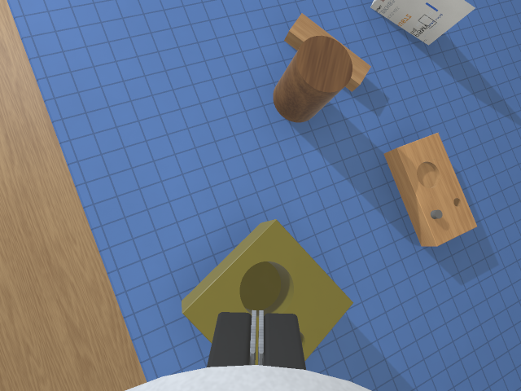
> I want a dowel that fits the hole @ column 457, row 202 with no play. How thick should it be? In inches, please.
0.3
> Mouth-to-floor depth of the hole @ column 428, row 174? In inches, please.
0.2
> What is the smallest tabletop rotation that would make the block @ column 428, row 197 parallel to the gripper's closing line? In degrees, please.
67
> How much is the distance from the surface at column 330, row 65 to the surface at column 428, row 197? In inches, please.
6.5
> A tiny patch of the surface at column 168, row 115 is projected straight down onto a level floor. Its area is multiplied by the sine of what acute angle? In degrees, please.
90
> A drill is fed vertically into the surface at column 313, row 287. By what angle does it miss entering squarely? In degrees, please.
0
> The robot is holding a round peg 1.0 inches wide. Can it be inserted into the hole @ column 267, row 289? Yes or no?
yes
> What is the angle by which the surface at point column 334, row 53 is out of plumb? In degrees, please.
90
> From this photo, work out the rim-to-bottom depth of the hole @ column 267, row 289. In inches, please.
1.3
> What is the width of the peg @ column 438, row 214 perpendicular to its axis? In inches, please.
0.3
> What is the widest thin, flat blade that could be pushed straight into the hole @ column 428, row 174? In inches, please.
1.1
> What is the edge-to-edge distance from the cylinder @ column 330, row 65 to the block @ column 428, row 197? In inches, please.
3.3
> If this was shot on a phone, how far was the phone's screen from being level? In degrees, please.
16
